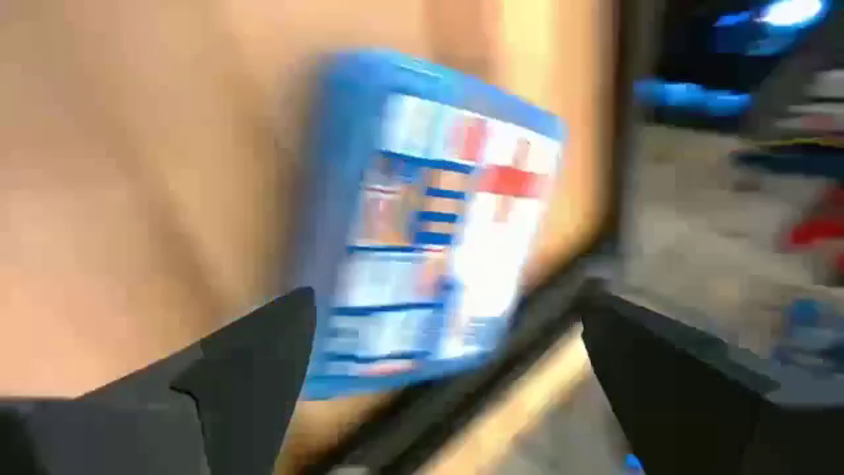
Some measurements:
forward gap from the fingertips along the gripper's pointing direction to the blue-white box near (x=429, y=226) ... 8.7 cm
